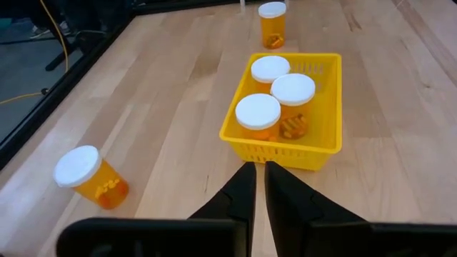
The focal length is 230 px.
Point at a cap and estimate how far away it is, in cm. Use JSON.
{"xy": [258, 110], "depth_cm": 22.8}
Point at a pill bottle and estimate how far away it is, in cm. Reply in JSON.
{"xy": [84, 173], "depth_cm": 21.3}
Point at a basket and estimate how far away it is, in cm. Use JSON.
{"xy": [305, 153], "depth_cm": 21.1}
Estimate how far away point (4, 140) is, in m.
0.338
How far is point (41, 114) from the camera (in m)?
0.380
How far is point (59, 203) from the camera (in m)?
0.271
